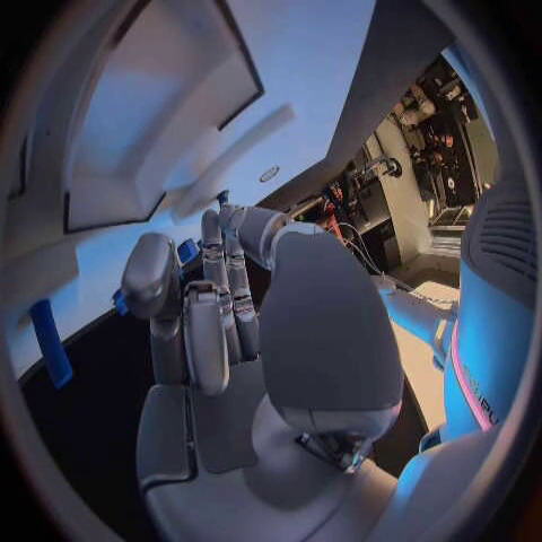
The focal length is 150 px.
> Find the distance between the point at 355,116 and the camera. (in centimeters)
~11.3 cm
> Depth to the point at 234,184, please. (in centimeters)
~12.1 cm
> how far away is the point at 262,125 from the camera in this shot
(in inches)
~3.0 in
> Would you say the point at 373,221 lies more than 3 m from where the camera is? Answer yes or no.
no
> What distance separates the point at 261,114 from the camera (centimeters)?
~6.7 cm
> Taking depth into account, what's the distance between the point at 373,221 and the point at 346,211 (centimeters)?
~93.3 cm
